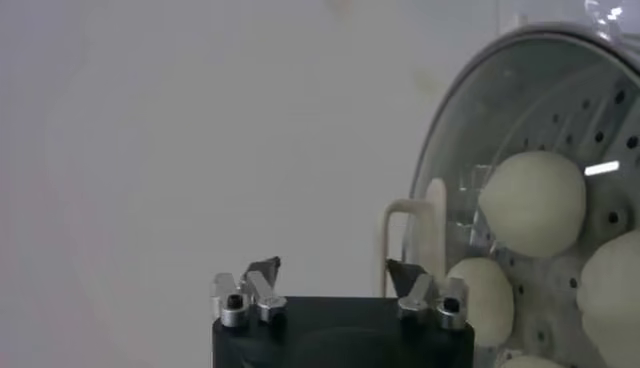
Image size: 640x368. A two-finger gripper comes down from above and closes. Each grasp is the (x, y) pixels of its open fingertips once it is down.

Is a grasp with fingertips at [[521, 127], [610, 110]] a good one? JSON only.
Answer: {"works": false, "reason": "misses"}

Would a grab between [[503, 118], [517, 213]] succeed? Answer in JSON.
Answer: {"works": false, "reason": "finger_hits_object"}

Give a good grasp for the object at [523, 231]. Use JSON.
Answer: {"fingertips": [[525, 149], [544, 261]]}

